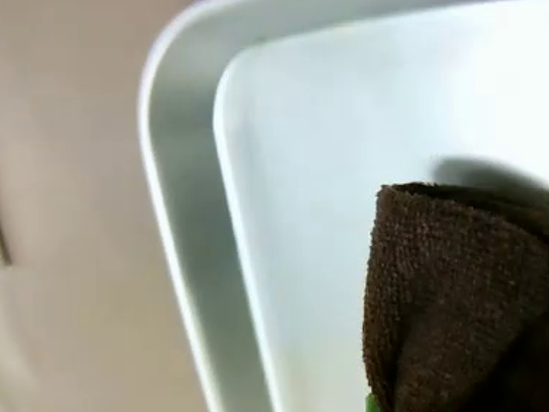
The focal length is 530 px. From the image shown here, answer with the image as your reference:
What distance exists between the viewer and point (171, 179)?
7.88 inches

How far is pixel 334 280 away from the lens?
7.35 inches

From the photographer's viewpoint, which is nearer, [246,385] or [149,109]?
[149,109]

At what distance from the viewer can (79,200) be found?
0.30 metres

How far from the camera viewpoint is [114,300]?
30.3 cm

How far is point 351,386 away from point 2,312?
423 mm

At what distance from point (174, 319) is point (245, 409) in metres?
0.07

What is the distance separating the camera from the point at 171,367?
11.09 inches

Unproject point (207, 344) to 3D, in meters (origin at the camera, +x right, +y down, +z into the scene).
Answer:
(-0.028, 0.057, 0.214)

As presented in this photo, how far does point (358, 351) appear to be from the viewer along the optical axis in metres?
0.19

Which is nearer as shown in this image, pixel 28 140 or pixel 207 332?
pixel 207 332

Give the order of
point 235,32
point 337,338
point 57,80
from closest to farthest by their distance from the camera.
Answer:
point 235,32 → point 337,338 → point 57,80

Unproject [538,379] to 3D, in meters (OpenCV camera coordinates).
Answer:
(0.066, 0.042, 0.117)

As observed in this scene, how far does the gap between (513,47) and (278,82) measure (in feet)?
0.26

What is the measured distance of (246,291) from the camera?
0.715 feet

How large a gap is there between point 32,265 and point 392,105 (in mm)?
325

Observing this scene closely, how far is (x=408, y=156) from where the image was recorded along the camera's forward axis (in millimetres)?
155

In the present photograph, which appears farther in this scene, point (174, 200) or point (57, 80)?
point (57, 80)

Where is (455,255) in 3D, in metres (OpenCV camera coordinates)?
(0.039, 0.010, 0.109)

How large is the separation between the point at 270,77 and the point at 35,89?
0.19 meters

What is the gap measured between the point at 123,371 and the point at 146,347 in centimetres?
5.0

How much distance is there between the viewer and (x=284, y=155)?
18.6 centimetres

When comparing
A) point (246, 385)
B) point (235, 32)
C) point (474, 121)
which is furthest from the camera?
point (246, 385)
